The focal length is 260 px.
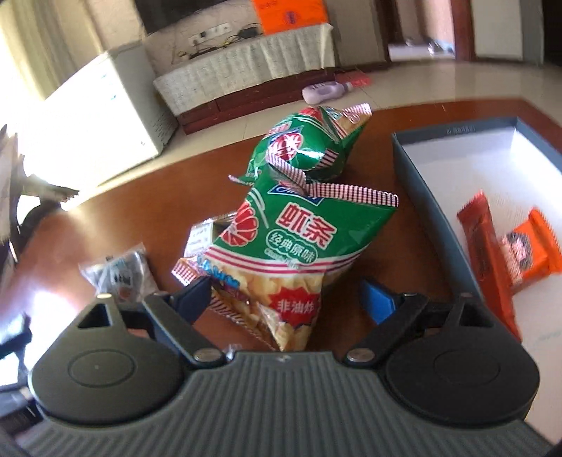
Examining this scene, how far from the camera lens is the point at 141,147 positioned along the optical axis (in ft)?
5.173

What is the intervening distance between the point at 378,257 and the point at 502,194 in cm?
13.4

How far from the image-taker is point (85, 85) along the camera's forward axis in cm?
115.7

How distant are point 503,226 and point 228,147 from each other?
348 millimetres

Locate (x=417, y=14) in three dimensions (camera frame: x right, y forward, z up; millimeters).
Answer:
(1667, 2225, 2582)

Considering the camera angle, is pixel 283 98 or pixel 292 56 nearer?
pixel 292 56

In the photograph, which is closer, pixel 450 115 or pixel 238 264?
pixel 238 264

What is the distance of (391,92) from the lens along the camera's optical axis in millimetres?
1422

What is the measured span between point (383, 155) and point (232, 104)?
64.43 inches

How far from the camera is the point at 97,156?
155.9cm

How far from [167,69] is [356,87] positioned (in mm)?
1511

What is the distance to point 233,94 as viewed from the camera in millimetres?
1590

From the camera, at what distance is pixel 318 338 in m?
0.149

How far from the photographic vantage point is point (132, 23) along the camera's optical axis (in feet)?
4.536

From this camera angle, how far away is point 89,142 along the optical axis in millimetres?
1464

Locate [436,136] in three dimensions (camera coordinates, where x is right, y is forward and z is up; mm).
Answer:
(149, 221, 80)

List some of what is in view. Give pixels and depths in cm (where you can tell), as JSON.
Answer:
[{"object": "grey box", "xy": [422, 197], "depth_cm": 17.5}, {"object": "red bar", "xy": [481, 239]}, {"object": "orange packet", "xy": [530, 250]}, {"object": "green shrimp-chip bag", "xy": [295, 246], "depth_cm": 11.8}]

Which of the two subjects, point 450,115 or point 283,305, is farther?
point 450,115
